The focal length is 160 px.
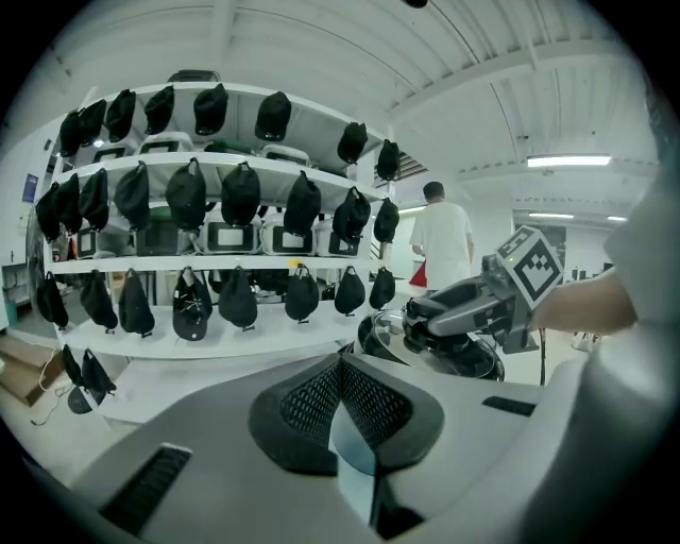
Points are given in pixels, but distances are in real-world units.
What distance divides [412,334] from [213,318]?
3.427 ft

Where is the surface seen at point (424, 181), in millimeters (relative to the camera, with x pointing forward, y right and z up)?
(3248, 2054, 2225)

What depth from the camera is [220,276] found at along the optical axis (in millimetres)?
1554

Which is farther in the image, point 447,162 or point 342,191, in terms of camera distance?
point 447,162

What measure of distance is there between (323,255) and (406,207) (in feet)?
14.082

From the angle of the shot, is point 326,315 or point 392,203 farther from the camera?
point 326,315

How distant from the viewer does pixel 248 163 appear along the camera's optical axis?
52.7cm

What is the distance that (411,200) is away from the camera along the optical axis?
4104 mm

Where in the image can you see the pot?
(363, 335)

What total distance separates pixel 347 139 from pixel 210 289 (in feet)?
6.744

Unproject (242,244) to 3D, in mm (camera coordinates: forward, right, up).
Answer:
(744, -487, 150)

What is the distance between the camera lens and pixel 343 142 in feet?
2.353

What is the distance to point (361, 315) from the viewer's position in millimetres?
1160

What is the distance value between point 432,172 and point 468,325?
10.422 feet

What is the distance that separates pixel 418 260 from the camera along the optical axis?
4.067 m

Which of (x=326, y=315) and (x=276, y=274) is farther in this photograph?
(x=276, y=274)

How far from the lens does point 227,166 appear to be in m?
0.504

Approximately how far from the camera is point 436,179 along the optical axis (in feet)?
9.864
